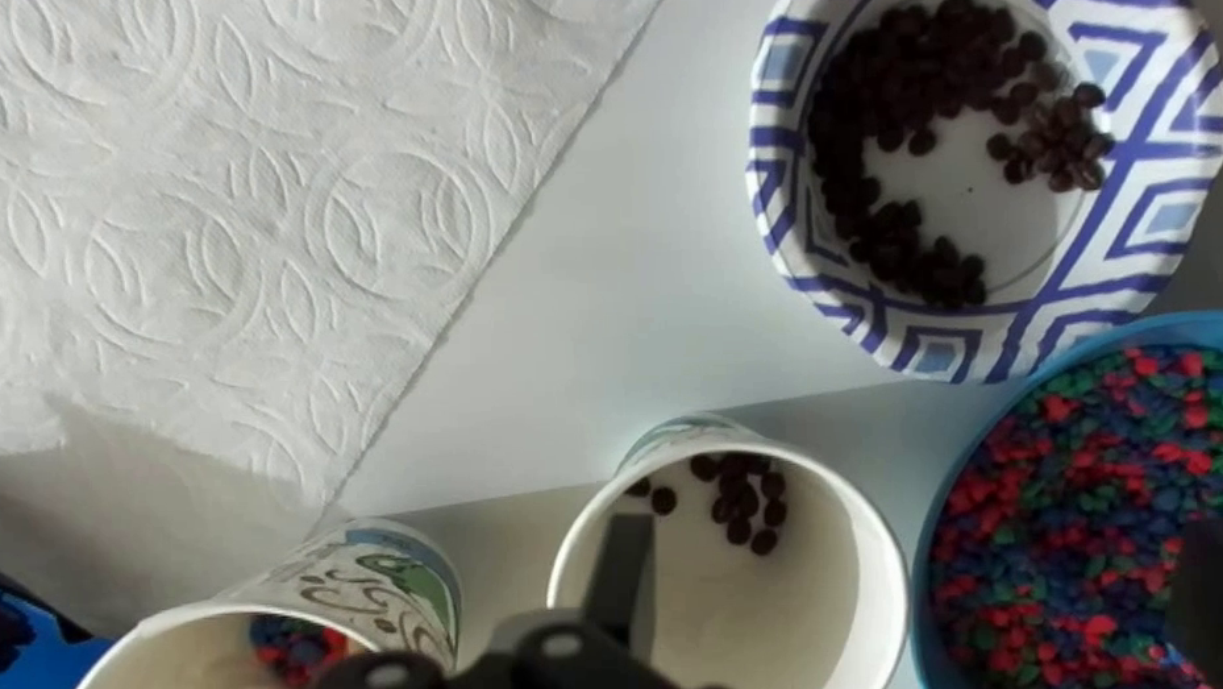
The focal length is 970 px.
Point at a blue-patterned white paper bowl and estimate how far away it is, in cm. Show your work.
Position in the image: (1082, 249)
Opposite edges: (747, 178), (1213, 178)
Apparent size = 1213 - 747 = 466 px
Actual size ≈ 14.8 cm
Distance from the camera = focal length × actual size / apparent size = 970 × 14.8 / 466 = 30.8 cm
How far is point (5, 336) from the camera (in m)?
0.305
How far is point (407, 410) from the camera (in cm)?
32.7
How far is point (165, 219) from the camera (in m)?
0.302
